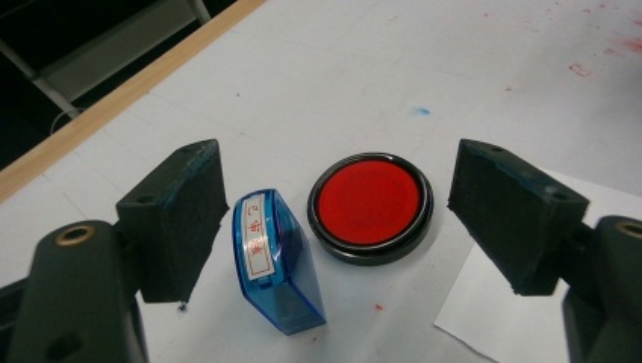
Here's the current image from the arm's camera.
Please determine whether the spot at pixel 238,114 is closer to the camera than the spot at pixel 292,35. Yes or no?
yes

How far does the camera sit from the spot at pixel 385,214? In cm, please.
about 17.4 centimeters

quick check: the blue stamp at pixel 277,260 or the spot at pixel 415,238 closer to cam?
the blue stamp at pixel 277,260

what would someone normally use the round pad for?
it's for putting ink on a stamp before pressing it onto paper.

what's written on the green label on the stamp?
the label isn't green, it's whitish with red characters on it.

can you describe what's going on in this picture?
two dark gripper fingers reach over a white tabletop with a see-through blue stamp and a round red ink pad between them. there's a sheet of white paper on the right, and the table has a few coloured ink marks on it. a wooden edge runs along the upper left, with a dark area beyond it.

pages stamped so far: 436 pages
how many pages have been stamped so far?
436 pages have been stamped so far.

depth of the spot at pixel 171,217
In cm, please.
about 7.5 centimeters

